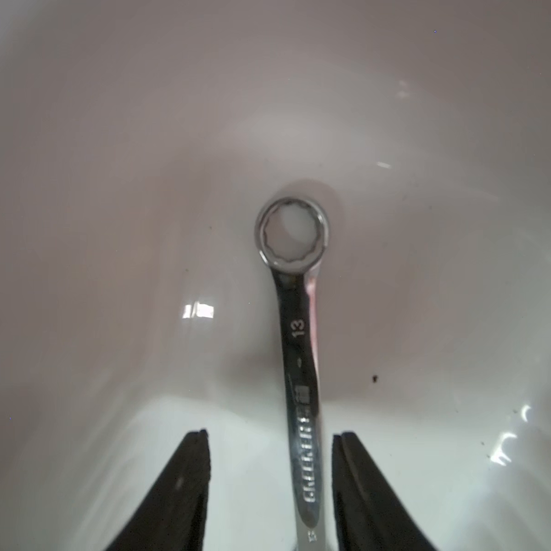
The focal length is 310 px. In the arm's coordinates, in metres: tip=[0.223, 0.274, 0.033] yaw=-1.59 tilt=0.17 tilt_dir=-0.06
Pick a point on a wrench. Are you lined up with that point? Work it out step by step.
Wrench: pixel (299, 333)
Where the gripper would land: (281, 395)
Offset right in the image ~ 0.007 m
Offset up in the image ~ 0.025 m
Image right, in the arm's axes = (cos(yaw), sin(yaw)) = (cos(-1.59), sin(-1.59)) = (-0.019, -1.000)
Image up, in the arm's axes = (-sin(yaw), cos(yaw)) = (1.000, -0.019)
Move = offset right * image right + offset up * image up = 0.007 * (-0.019, -1.000) + 0.025 * (1.000, -0.019) = (0.025, -0.007) m
Target = tip + move = (0.223, 0.274) + (0.025, -0.007) = (0.248, 0.267) m
Distance to move = sqrt(0.025**2 + (-0.007)**2) = 0.026 m
Lined up (within 0.02 m)? 0.026 >= 0.02, so no
